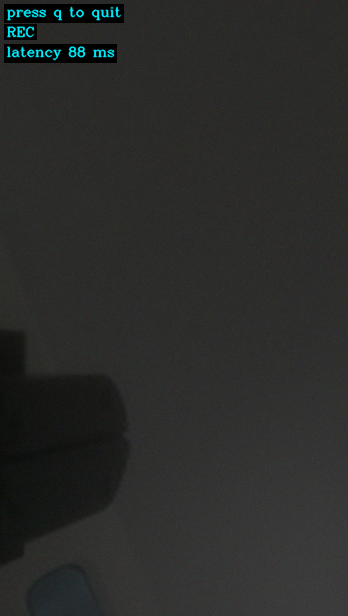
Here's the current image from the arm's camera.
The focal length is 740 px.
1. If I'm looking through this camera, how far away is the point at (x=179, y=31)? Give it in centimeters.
17.3 cm
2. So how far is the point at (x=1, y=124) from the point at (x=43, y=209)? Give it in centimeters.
1.9 cm
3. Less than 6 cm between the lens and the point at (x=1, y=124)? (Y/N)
N
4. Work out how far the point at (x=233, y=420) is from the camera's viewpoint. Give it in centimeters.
17.6 cm
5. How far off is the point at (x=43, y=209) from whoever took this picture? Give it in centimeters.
15.6 cm
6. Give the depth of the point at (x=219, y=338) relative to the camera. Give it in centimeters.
17.5 cm
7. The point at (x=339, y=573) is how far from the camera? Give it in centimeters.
18.9 cm
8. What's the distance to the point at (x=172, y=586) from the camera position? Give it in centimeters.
16.7 cm
